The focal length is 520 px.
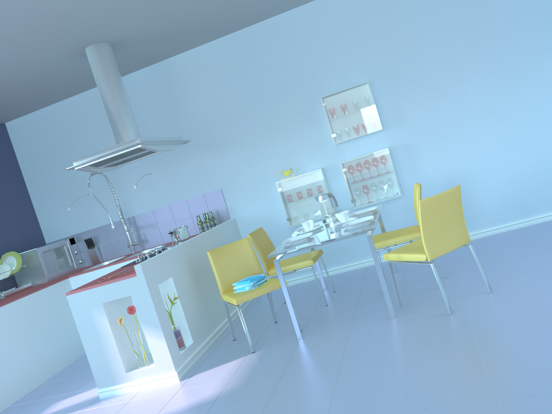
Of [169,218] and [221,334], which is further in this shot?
[169,218]

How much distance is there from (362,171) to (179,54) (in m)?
2.14

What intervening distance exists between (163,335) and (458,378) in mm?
1872

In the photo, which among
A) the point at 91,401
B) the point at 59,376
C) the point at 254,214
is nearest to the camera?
the point at 91,401

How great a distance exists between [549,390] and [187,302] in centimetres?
247

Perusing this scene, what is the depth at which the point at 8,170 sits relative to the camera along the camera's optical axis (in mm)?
5565

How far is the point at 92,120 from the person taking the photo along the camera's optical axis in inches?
215

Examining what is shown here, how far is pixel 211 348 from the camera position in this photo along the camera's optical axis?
3902 millimetres

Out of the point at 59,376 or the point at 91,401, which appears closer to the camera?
the point at 91,401

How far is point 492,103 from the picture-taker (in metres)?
4.55

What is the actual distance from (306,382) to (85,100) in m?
4.01

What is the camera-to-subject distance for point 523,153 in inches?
179

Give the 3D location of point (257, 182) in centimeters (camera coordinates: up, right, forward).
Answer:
(24, -18, 514)

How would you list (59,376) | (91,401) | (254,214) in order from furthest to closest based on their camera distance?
1. (254,214)
2. (59,376)
3. (91,401)

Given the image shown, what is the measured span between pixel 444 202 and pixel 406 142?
1766 millimetres

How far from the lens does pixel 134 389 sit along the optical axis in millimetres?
3455

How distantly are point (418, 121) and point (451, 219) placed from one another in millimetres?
1791

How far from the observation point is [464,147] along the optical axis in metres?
4.65

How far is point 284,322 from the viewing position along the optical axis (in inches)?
156

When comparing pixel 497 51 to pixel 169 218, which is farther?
pixel 169 218

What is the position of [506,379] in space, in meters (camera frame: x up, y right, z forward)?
(-0.71, 0.95, 2.15)

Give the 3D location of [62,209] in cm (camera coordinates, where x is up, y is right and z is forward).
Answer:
(-3, -232, 569)

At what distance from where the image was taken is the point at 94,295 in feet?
11.3
